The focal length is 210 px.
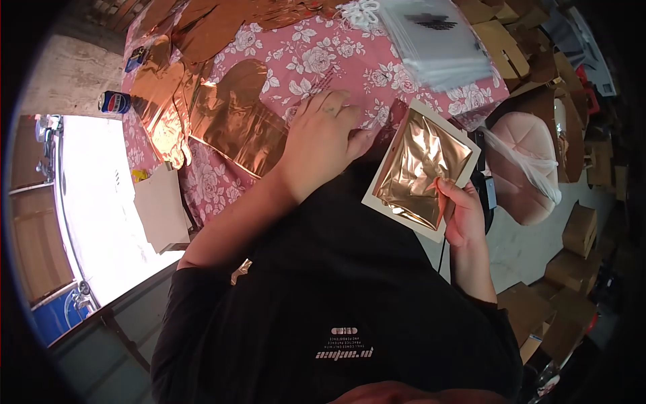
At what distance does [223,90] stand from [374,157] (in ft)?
1.078

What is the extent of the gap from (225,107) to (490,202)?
0.900 meters

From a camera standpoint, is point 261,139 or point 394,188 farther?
point 261,139

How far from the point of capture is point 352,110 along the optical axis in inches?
10.99

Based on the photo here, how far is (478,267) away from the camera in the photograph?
0.276 meters

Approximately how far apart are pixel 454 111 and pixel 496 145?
0.451 m

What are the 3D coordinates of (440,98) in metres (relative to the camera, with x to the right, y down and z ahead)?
(0.218, -0.185, 0.320)

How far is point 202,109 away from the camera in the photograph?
1.142 ft

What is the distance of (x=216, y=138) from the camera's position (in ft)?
1.179

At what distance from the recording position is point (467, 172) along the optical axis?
0.301 m

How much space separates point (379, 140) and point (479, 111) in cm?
37.2

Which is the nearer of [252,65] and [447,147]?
[447,147]

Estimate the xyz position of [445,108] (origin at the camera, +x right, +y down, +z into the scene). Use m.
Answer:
(0.228, -0.166, 0.322)

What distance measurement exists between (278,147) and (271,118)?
57 millimetres

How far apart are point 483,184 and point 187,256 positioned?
933 millimetres

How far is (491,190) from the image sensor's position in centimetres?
60.7

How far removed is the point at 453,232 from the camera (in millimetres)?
306

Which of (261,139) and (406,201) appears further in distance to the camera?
(261,139)

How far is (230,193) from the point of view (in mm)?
375

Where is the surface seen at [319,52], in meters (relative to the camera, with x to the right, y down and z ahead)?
(-0.014, -0.270, 0.326)

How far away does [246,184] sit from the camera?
368 millimetres
